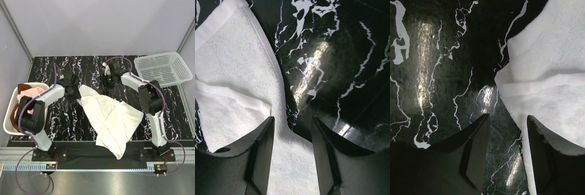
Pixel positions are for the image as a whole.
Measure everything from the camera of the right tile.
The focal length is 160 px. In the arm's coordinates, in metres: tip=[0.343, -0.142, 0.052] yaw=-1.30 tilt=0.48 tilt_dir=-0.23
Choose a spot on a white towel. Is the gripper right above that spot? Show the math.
White towel: pixel (570, 52)
Where the gripper would land: (500, 100)
Offset right in the picture ≈ 0.078 m
Offset up in the picture ≈ 0.054 m
Picture right, in the arm's axes = (cos(yaw), sin(yaw)) = (cos(-1.30), sin(-1.30)) = (0.267, -0.964)
Picture up, in the arm's axes = (-sin(yaw), cos(yaw)) = (0.964, 0.267)
Move = offset right * picture right + offset up * picture up = 0.078 * (0.267, -0.964) + 0.054 * (0.964, 0.267) = (0.073, -0.061) m
Target = tip + move = (0.343, -0.142) + (0.073, -0.061) = (0.416, -0.203) m
Distance to move = sqrt(0.073^2 + (-0.061)^2) = 0.095 m
Lined up (within 0.02 m)? 0.095 >= 0.02, so no
